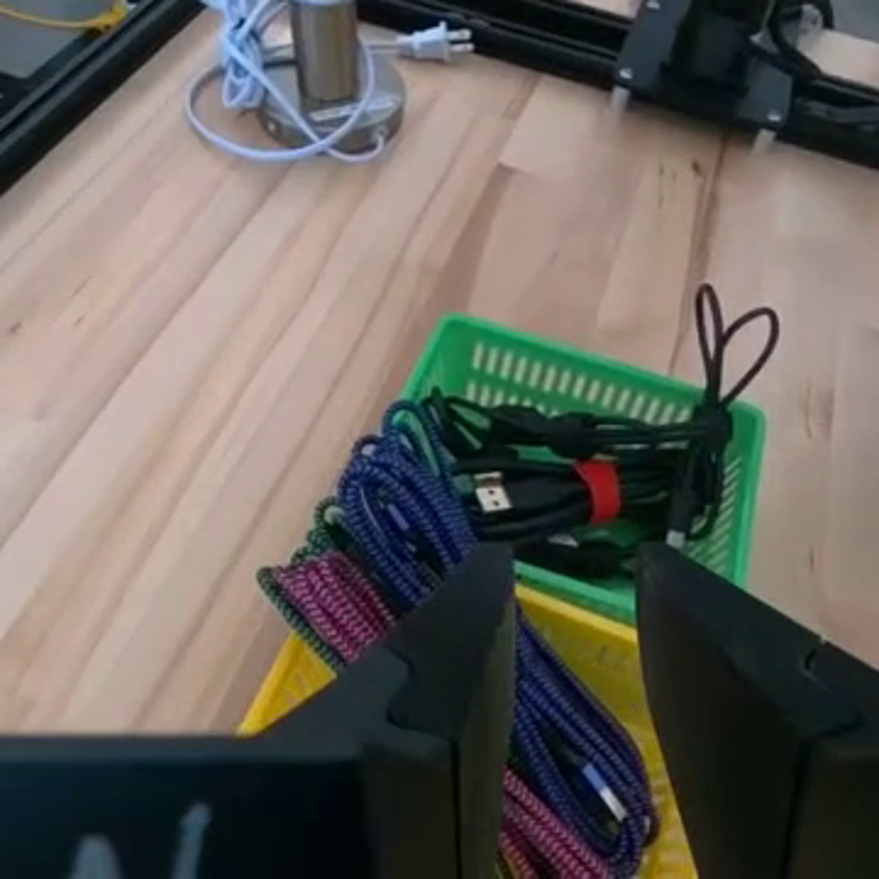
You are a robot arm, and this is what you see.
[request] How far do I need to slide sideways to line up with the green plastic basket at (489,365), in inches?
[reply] Left by 0.8 inches
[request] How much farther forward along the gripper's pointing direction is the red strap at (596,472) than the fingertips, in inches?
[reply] Approx. 8.5 inches
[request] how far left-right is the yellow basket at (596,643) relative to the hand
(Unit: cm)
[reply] Right by 2.2 centimeters
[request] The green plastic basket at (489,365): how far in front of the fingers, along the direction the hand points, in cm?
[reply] Approx. 26.4 centimeters
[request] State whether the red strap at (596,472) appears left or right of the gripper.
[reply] Right
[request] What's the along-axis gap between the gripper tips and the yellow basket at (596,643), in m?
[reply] Approx. 0.153 meters
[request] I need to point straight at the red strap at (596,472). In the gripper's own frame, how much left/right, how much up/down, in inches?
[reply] Right by 1.0 inches; down by 2.7 inches
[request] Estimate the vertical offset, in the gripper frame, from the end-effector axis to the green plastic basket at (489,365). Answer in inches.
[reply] Down by 1.4 inches
